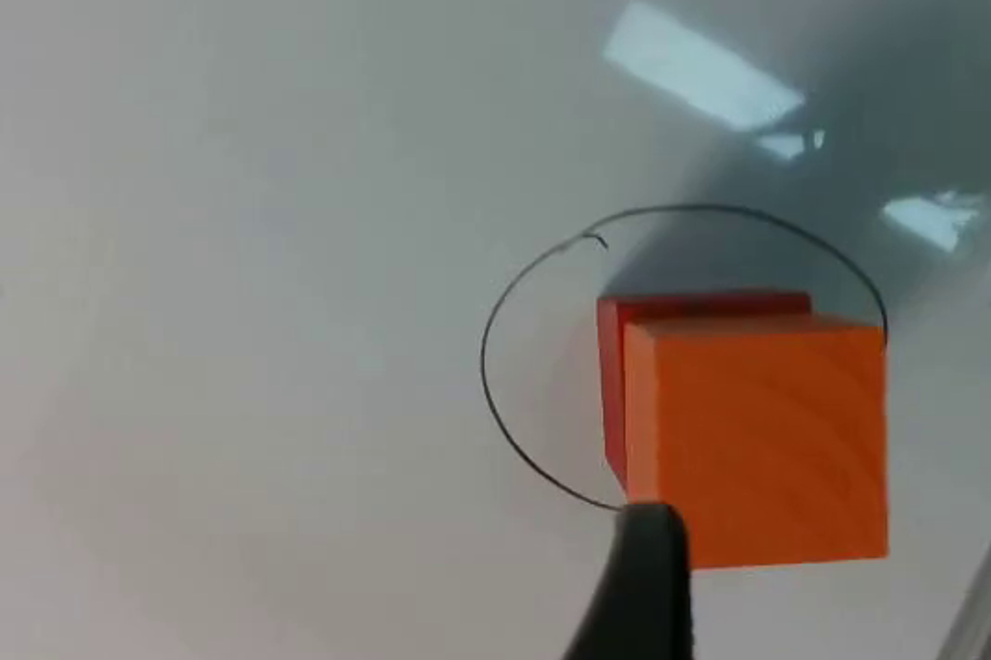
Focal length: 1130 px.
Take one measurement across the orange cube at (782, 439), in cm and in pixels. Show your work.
Actual size ≈ 6.1 cm
Edges: (627, 444), (886, 437)
Size in pixels = √((886 − 627)² + (444 − 437)²) = 259 px
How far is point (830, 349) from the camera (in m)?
0.238
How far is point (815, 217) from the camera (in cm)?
34.0
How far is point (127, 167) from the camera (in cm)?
32.8
